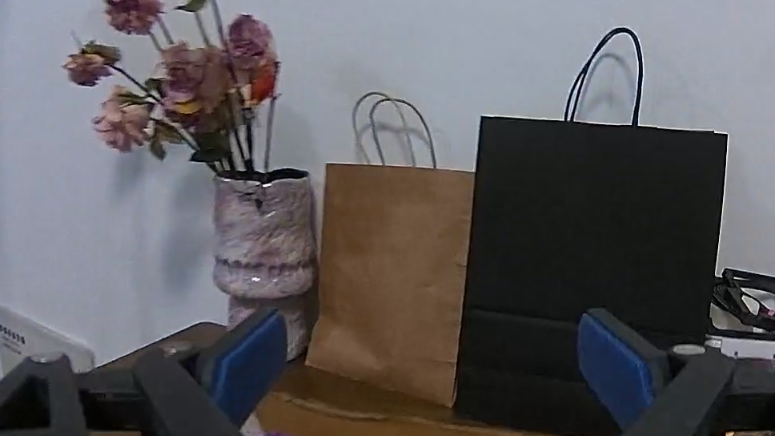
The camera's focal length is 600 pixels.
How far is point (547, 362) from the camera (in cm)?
59.0
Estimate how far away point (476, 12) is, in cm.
69.8
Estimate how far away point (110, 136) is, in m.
0.630
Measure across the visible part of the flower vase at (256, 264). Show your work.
Physical size: about 12.9 cm
Edges: (214, 264), (315, 264)
Size in pixels = 315 - 214 = 101 px
